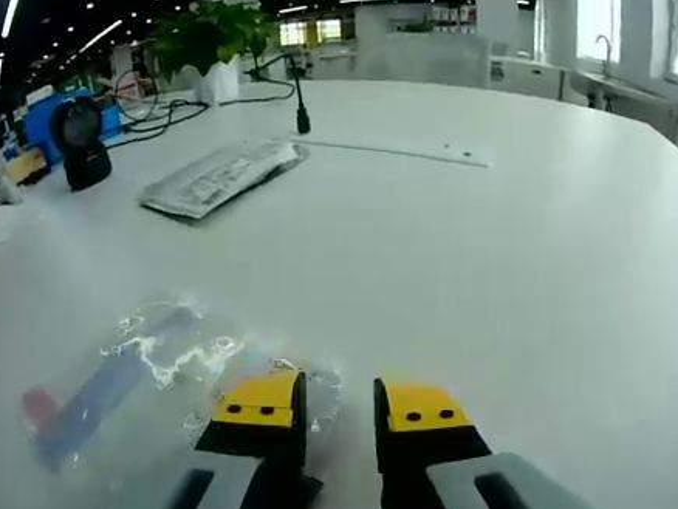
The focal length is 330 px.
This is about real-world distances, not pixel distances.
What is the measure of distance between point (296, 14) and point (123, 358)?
19.797 ft

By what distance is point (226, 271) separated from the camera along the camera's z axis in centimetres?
21.2

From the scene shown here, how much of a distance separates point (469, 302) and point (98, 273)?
0.27 m

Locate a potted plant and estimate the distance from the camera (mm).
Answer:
[209,39], 658 mm

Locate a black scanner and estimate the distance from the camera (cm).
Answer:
(81, 141), 34.7 cm

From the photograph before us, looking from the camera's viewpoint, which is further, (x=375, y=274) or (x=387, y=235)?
(x=387, y=235)

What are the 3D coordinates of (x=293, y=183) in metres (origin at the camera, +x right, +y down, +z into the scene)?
(-0.045, -0.069, 0.314)

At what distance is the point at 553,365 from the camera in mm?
132

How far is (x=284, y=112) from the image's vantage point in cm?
59.2

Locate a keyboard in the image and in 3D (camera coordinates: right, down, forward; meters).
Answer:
(222, 177), at (-0.117, -0.074, 0.305)

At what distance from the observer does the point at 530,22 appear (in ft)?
12.53

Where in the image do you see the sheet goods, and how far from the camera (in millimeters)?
(158,378), 144 millimeters

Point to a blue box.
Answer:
(42, 118)

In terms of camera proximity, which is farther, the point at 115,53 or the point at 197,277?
the point at 115,53

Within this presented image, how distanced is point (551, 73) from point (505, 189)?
8.375 feet

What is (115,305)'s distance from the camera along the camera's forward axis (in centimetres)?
18.7

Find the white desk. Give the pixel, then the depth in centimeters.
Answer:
(537,286), 17.5 centimeters

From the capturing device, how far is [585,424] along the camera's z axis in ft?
0.34

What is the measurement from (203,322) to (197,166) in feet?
0.77

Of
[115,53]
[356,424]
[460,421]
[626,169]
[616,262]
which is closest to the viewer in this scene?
[460,421]

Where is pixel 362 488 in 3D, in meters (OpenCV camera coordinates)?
(0.008, 0.091, 0.103)

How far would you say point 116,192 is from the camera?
346mm

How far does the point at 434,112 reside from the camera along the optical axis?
518 mm
